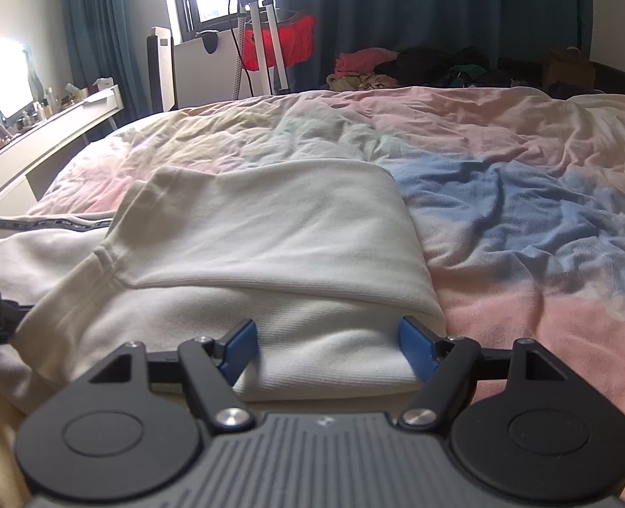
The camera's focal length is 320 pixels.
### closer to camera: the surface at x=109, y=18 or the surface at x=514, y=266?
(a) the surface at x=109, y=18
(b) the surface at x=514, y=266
b

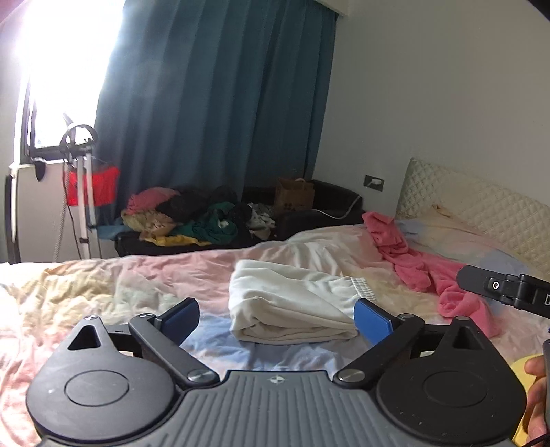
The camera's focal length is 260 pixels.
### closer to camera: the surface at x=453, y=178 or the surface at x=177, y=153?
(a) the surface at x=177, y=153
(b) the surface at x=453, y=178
b

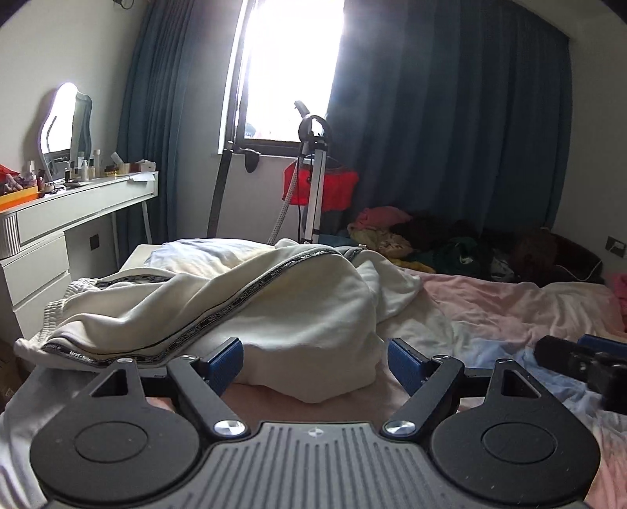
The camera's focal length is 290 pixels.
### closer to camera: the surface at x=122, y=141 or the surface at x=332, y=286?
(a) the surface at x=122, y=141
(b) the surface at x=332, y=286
b

